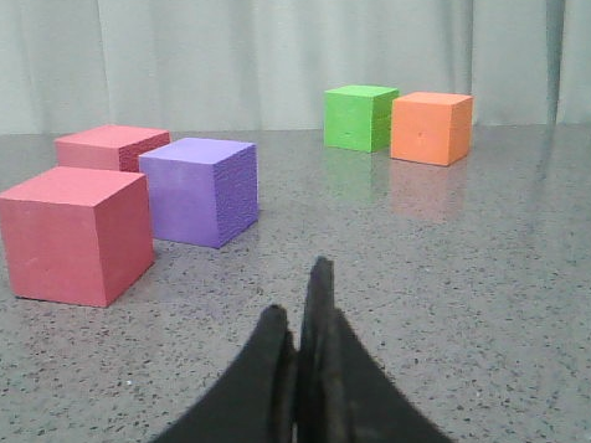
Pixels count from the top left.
Relative to the camera, pixel column 387, row 41 sits at a depth of 0.725 m.
In this image, the depth of pixel column 20, row 333 is roughly 0.320 m.
The Euclidean distance from pixel column 431, row 386 to pixel column 215, row 350 measures 0.104 m.
In camera coordinates, pixel column 130, row 178 has a depth of 0.366 m.
Ranking pixel column 431, row 386 and pixel column 225, row 226 by depth, the farther comes out as pixel column 225, row 226.
The actual distance between pixel column 130, row 178 and pixel column 225, row 226 is close to 0.079 m.
